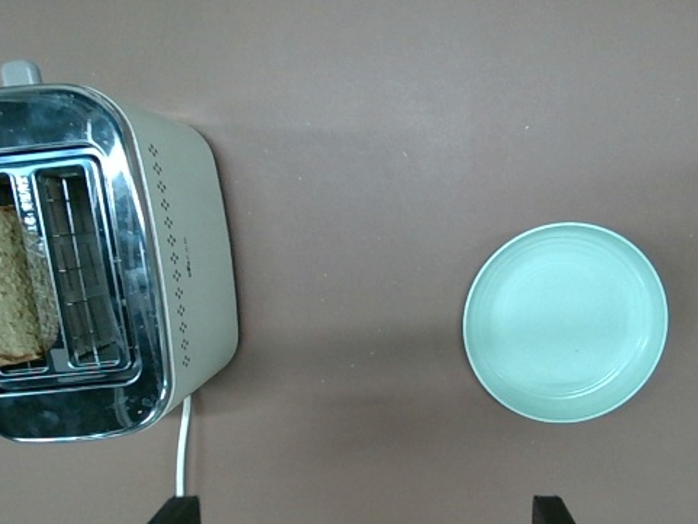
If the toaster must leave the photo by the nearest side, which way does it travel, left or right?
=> left
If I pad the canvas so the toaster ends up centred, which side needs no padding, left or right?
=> right
